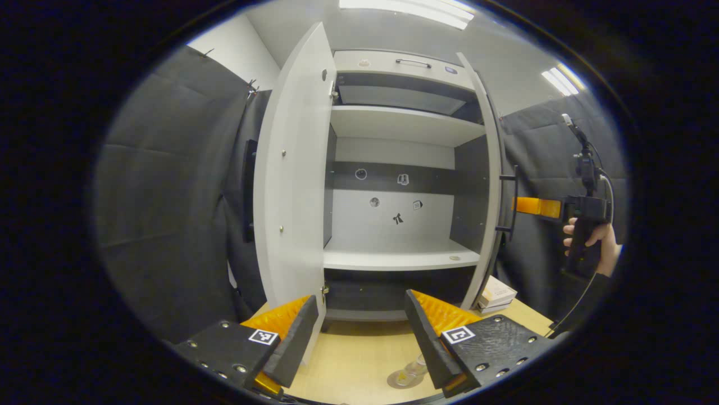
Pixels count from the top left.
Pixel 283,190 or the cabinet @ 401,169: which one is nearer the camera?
Pixel 283,190
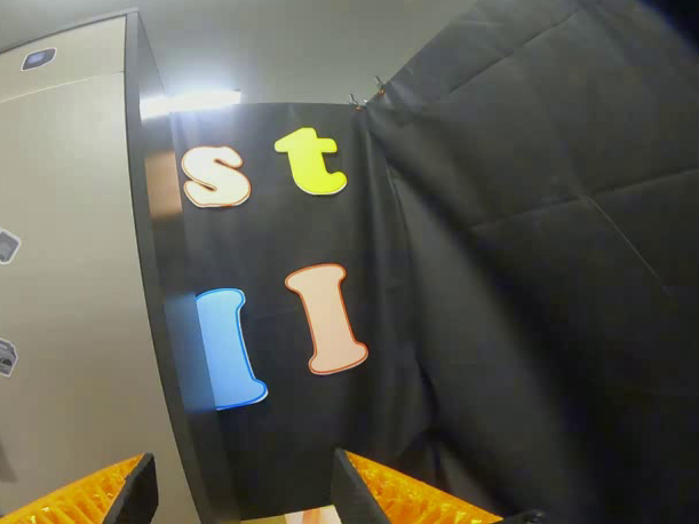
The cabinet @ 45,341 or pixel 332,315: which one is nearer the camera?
The cabinet @ 45,341
